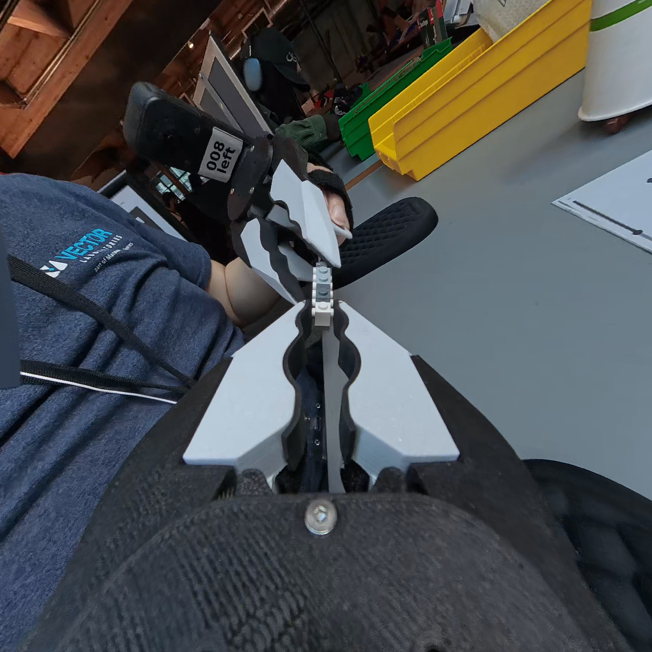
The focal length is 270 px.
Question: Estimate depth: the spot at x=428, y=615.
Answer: 4.0 centimeters

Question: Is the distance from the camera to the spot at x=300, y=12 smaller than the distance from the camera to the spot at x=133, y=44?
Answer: no

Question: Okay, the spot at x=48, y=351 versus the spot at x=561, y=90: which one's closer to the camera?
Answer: the spot at x=48, y=351

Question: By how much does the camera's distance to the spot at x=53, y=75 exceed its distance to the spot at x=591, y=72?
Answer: 337.4 centimeters

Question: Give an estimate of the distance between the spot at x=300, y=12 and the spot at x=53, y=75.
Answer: 400.1 centimeters

